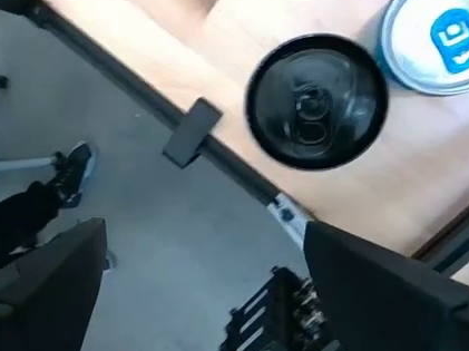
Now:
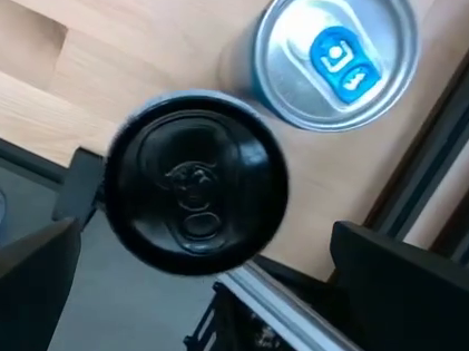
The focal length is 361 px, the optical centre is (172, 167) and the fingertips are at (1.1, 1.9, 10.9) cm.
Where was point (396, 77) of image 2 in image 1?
out of view
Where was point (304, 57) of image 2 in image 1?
[425, 31]
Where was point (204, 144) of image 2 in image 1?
[328, 76]
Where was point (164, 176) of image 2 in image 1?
[294, 90]
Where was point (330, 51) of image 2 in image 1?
[449, 28]
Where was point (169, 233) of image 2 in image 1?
[285, 132]
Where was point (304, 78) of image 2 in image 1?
[421, 49]
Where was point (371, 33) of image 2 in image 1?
out of view
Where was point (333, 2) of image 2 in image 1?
out of view
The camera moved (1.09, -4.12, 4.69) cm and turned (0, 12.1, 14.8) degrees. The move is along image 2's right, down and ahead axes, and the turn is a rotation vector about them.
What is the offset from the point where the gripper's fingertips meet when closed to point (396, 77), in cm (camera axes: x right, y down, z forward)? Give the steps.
In image 1: out of view, so can't triangulate
Depth by eye ≈ 11.6 cm
Right of the camera = (x - centre x) × depth / focal length = (396 - 172) × 11.6 / 361 = 7.2 cm
Down from the camera = (y - centre y) × depth / focal length = (77 - 167) × 11.6 / 361 = -2.9 cm
Offset = (right, down, depth) - fingertips = (7.2, -2.9, 11.6) - (1.1, 1.9, 10.9) = (6.1, -4.8, 0.7) cm
Would closing now pinch that exact spot? no
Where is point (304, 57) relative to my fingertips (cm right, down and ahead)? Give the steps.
In image 1: (425, 31)
Lens distortion: small
Corrected for the turn = (425, 31) rotated by (0, -12.1, -14.8) degrees = (289, 0)
Shift in y = 0 - 57 = -57 px
Pixels from centre = 0 - 167 = -167 px
Depth = (focal length × move down - pixels from centre × move ahead) / shift = (361 × (-4.12) - (-167) × 4.69) / (-57) = (-1487.32 - (-783.23)) / (-57) = -704.09 / (-57) = 12.4 cm
Right of the camera = (x - centre x) × depth / focal length = (304 - 172) × 12.4 / 361 = 4.5 cm
Down from the camera = (y - centre y) × depth / focal length = (57 - 167) × 12.4 / 361 = -3.8 cm
Offset = (right, down, depth) - fingertips = (4.5, -3.8, 12.4) - (1.1, 1.9, 10.9) = (3.4, -5.7, 1.5) cm
Would closing now pinch that exact spot? no
